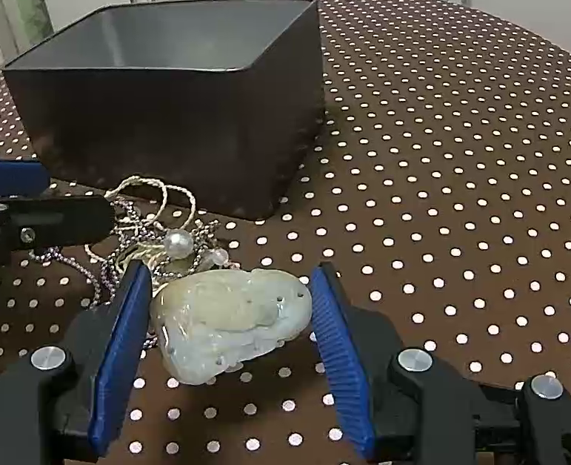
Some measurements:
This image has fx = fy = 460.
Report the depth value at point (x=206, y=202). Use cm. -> 19.6
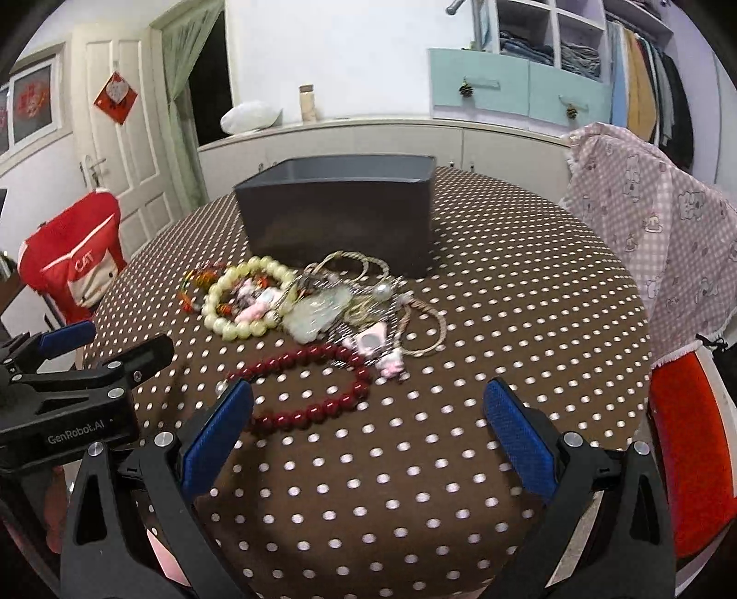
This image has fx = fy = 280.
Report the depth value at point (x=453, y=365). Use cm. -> 13.7
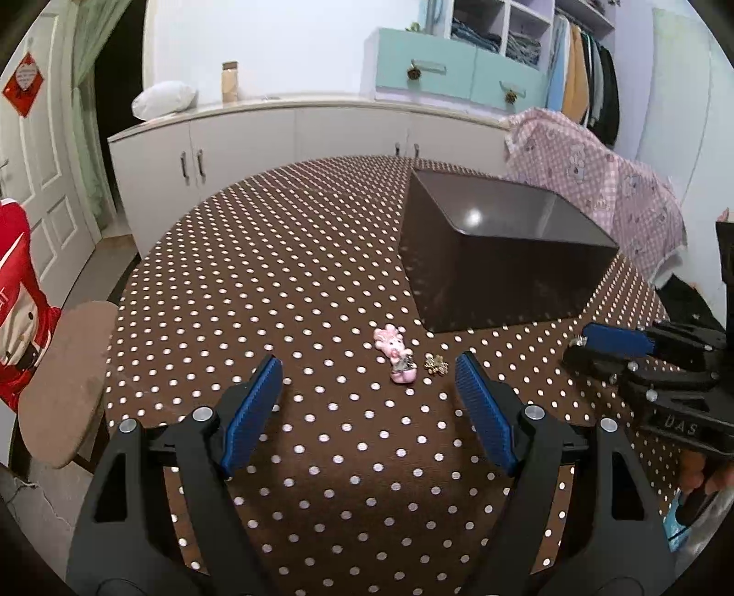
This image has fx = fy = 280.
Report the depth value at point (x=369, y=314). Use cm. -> 17.1
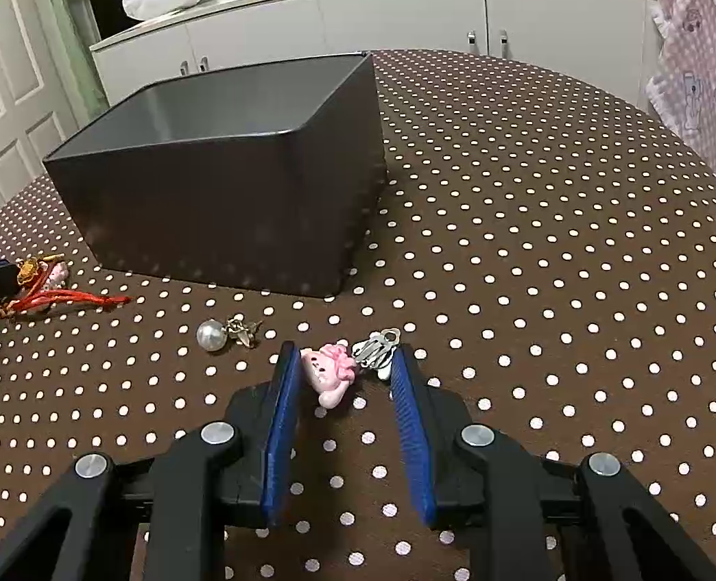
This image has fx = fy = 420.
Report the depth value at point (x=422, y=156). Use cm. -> 23.0
